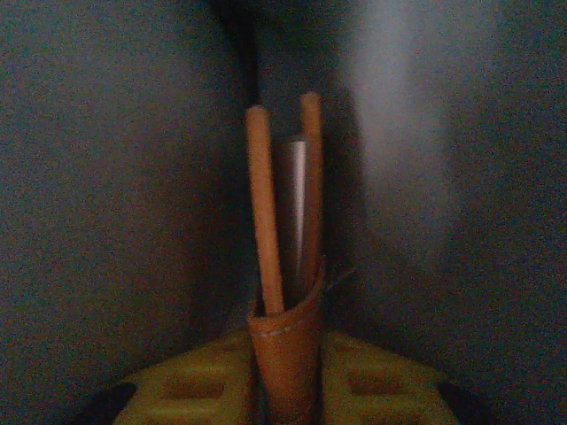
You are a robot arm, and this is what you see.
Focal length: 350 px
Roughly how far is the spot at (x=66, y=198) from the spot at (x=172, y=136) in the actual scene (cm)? 2.7
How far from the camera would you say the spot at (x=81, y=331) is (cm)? 6.3
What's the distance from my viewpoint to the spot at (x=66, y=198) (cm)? 6.1
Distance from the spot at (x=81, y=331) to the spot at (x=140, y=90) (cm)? 4.8
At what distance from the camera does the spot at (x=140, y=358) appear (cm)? 7.3
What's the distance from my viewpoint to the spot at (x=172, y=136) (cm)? 7.9
